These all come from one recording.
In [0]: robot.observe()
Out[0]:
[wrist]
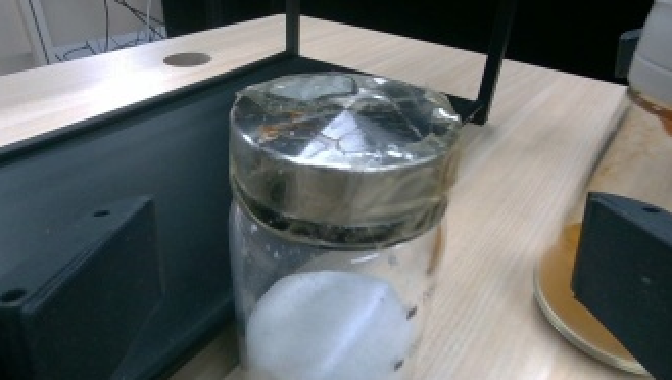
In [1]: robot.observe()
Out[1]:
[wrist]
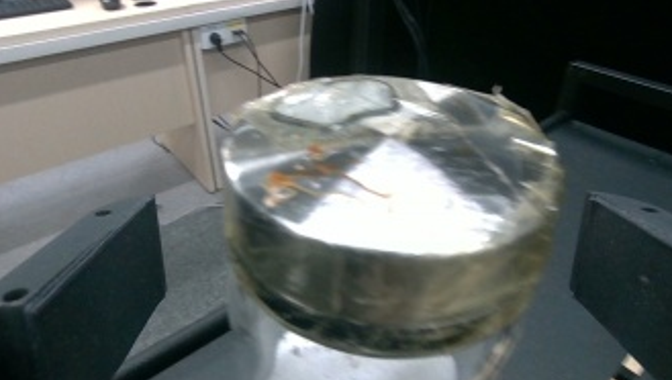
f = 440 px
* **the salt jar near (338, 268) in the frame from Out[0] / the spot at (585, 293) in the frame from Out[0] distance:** 2.1 inches
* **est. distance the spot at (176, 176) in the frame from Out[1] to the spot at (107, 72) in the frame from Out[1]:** 22.8 inches
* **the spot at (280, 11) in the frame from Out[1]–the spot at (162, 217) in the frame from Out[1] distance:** 34.3 inches
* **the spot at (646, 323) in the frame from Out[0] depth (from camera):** 3.1 inches
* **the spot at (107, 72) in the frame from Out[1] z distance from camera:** 53.3 inches
